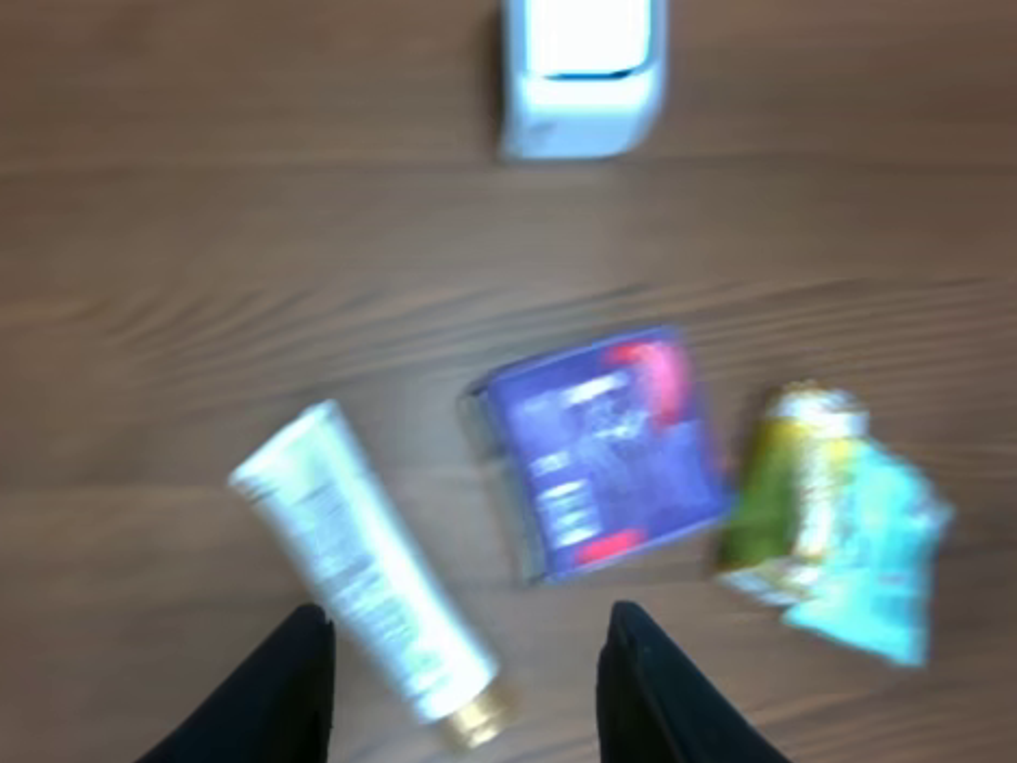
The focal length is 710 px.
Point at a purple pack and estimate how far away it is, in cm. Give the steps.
Position in the image: (595, 408)
Opposite edges: (572, 350), (635, 551)
Apparent span = √((635 - 572)² + (551 - 350)²) = 211 px
True span ≈ 12.3 cm
Depth = focal length × true span / apparent span = 710 × 12.3 / 211 = 41.4 cm
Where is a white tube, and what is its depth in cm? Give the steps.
Position in the image: (306, 480)
Opposite edges: (275, 433), (499, 729)
Apparent span = √((499 - 275)² + (729 - 433)²) = 371 px
True span ≈ 21.7 cm
Depth = focal length × true span / apparent span = 710 × 21.7 / 371 = 41.5 cm
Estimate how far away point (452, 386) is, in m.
0.468
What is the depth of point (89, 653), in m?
0.420
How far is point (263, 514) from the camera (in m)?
0.443
